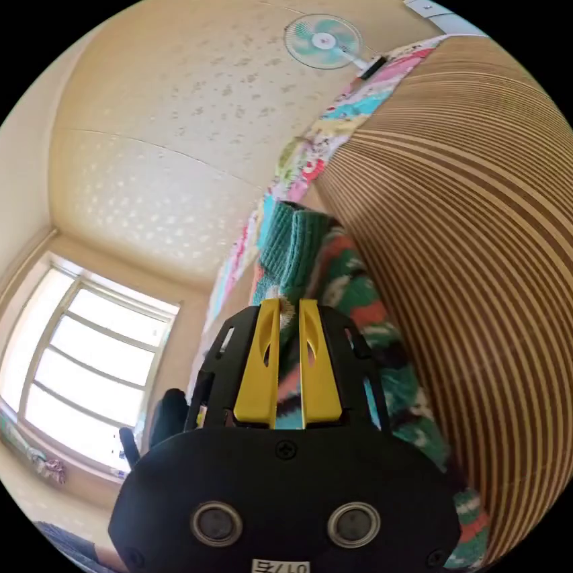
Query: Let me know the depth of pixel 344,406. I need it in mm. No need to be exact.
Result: 57 mm
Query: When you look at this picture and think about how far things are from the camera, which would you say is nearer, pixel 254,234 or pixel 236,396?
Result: pixel 236,396
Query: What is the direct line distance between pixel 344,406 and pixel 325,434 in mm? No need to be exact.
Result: 17 mm
